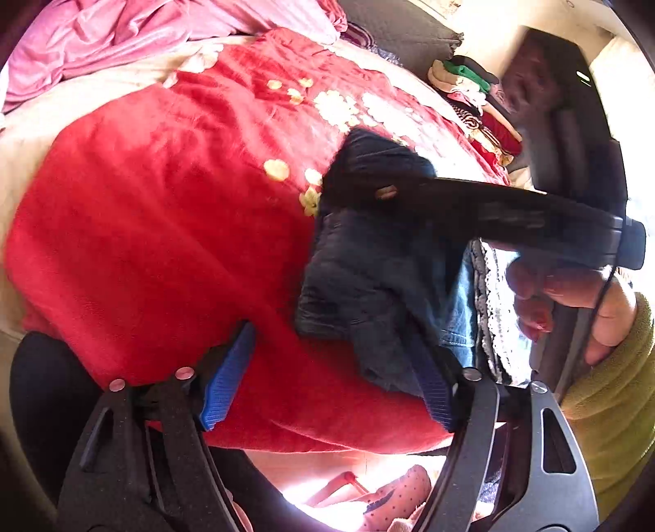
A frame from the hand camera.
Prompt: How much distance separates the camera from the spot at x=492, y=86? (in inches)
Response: 50.9 in

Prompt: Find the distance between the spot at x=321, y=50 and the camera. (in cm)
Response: 46.7 cm

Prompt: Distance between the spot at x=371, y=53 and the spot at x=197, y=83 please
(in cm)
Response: 151.0 cm

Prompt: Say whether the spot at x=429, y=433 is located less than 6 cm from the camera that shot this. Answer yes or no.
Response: no

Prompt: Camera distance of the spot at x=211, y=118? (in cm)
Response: 16.1 cm

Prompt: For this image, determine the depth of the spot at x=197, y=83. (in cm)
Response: 19.3 cm

